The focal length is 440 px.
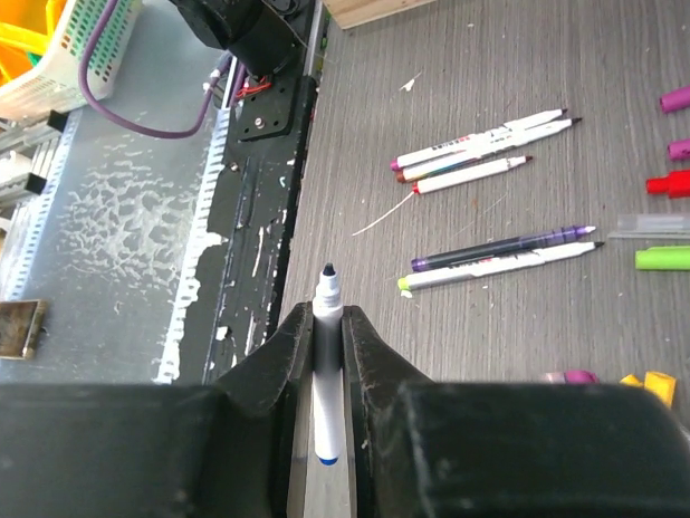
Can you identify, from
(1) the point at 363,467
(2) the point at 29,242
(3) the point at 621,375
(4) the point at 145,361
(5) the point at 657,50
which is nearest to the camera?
(1) the point at 363,467

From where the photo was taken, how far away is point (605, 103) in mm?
299

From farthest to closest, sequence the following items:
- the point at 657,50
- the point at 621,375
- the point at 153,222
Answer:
the point at 153,222
the point at 657,50
the point at 621,375

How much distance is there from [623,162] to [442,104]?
0.472 feet

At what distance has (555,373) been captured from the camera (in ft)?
0.849

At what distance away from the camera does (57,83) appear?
2.014 ft

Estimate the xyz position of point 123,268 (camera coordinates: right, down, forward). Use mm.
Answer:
(-262, 11, 510)

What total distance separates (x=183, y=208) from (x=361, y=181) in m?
0.224

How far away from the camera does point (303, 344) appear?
106mm

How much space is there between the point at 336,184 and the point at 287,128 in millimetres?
93

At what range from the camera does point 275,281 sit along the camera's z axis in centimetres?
39.5

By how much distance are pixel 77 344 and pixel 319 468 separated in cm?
36.0

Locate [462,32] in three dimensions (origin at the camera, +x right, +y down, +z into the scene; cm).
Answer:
(10.1, -19.4, 37.7)

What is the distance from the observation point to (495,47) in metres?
0.357

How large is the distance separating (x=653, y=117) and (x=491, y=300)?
6.08 inches

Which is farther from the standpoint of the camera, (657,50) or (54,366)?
(54,366)

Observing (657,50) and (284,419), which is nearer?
(284,419)

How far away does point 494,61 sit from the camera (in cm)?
35.3

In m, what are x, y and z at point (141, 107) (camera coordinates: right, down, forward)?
(-0.286, -0.212, 0.606)

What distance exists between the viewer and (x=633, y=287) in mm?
259

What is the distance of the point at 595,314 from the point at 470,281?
0.257 feet

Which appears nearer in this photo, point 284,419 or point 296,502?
point 284,419

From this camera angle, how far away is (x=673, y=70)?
11.21 inches
